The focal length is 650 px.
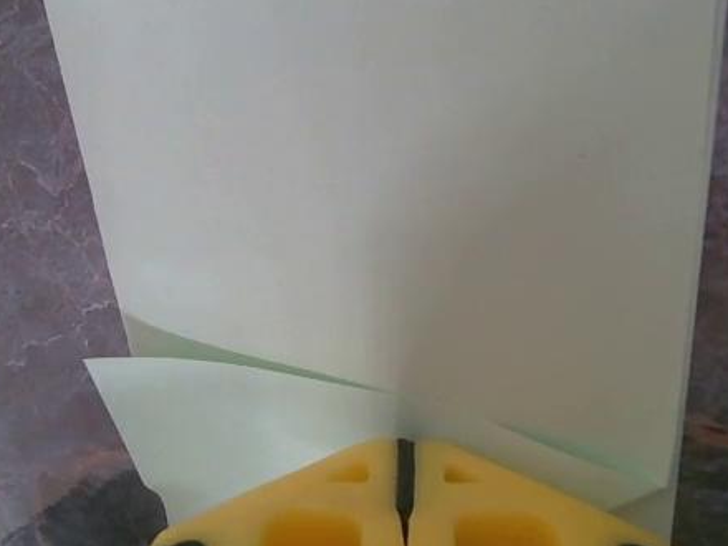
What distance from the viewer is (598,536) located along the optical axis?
0.065m

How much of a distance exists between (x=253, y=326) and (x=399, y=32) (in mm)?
55

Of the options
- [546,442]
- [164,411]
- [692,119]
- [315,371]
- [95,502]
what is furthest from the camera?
[95,502]

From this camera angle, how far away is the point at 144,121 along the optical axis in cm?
10.6

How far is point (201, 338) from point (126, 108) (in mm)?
41

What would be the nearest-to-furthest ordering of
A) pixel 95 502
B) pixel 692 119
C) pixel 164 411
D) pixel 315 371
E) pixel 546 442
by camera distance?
pixel 692 119 < pixel 546 442 < pixel 315 371 < pixel 164 411 < pixel 95 502

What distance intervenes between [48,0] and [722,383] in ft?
0.379

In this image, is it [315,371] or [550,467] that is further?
[315,371]

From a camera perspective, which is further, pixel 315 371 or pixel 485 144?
pixel 315 371

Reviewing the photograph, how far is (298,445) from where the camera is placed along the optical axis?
0.365ft

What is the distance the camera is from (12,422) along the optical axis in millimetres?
182

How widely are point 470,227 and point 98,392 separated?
0.104 m

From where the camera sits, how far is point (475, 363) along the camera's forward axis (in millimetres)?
84

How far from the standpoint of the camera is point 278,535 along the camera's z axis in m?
0.072

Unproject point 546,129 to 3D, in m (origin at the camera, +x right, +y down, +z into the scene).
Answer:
(0.019, -0.015, 0.067)

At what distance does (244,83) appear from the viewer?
0.090 metres

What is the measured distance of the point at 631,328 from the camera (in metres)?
0.069

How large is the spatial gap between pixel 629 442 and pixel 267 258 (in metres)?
0.057

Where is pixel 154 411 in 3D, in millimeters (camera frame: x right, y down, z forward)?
(-42, 27, 135)

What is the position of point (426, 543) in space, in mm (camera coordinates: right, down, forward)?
(6, 26, 65)

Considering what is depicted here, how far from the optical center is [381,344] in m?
0.092

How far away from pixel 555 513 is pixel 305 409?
4.8cm

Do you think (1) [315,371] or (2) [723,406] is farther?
(1) [315,371]
